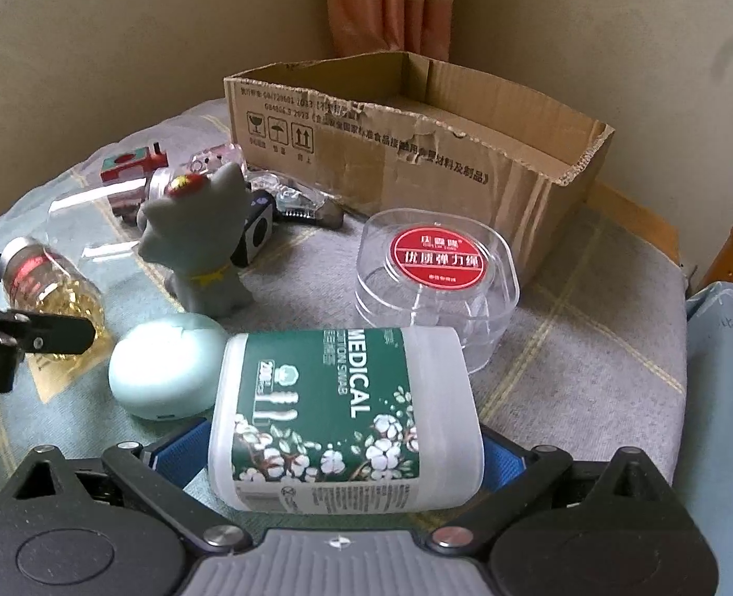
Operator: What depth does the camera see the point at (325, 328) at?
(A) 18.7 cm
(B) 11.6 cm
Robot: A
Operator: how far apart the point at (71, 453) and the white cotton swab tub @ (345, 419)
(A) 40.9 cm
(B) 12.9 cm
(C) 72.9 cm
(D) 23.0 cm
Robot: B
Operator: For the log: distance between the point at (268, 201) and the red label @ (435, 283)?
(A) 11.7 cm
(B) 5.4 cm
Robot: A
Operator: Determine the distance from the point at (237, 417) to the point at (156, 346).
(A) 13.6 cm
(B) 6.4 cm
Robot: B
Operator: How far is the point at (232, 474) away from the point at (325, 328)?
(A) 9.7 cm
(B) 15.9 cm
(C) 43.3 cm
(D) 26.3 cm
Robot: A
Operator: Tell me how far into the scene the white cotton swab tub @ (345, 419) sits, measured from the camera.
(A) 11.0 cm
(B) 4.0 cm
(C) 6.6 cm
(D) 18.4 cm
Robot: A
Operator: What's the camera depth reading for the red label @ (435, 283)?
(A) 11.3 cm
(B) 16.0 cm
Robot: B
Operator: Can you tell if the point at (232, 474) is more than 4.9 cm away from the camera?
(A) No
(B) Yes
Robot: B
